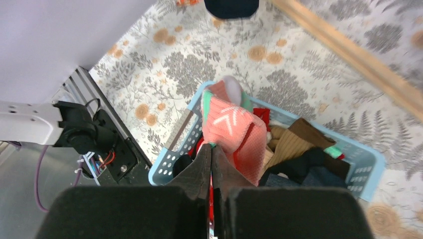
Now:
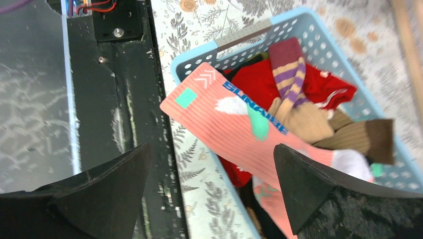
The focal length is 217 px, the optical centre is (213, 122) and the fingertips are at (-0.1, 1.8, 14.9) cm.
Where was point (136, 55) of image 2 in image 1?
[140, 174]
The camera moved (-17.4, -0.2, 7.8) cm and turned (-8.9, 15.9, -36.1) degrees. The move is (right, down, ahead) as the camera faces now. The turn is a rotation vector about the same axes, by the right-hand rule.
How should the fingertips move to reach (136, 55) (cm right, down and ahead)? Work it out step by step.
In image 1: (140, 174)
Lens distortion: small
Corrected for the turn = (140, 174) rotated by (8.9, -15.9, 36.1) degrees = (59, 66)
Disparity in x = 59 − 136 = -77 px
Pixels from centre = 59 − 213 = -154 px
Depth = (focal length × move right − pixels from centre × move ahead) ÷ disparity = (217 × (-17.4) − (-154) × 7.8) ÷ (-77) = (-3775.8 − (-1201.2)) ÷ (-77) = -2574.6 ÷ (-77) = 33.4 cm
Right of the camera ≈ -12.0 cm
Down from the camera ≈ -10.5 cm
Offset = (right, down, depth) − fingertips = (-12.0, -10.5, 33.4) − (-0.1, 1.8, 14.9) = (-11.9, -12.3, 18.5) cm
Between the fingers? no
